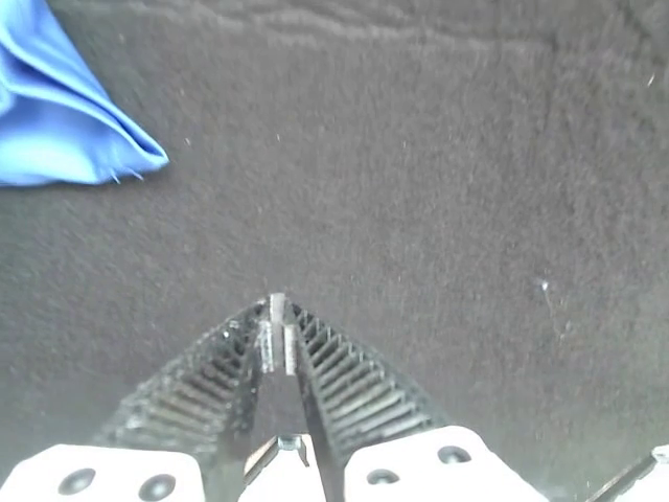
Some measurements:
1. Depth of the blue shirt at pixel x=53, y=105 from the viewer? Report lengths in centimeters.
17.9 cm
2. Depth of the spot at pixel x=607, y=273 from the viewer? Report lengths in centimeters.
24.0 cm
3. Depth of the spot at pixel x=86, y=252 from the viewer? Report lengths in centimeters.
22.1 cm
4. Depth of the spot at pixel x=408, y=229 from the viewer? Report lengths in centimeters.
22.5 cm
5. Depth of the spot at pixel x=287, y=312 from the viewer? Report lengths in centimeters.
12.8 cm
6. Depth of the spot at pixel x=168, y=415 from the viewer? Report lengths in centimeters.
8.6 cm
